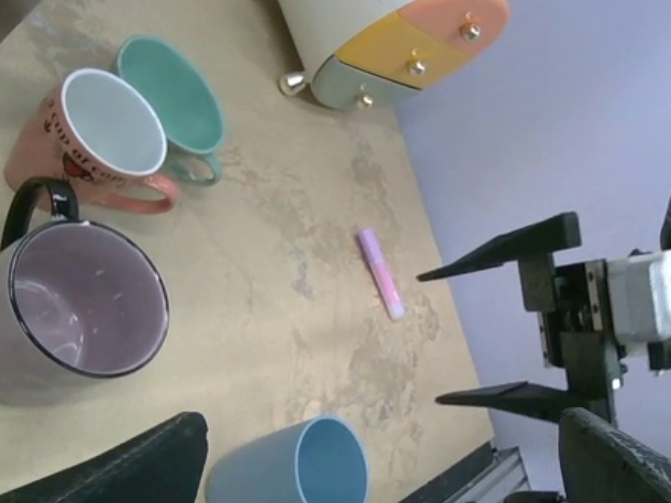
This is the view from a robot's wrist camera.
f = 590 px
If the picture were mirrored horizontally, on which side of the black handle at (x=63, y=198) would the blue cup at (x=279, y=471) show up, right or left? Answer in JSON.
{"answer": "left"}
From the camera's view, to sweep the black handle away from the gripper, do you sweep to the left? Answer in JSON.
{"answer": "yes"}
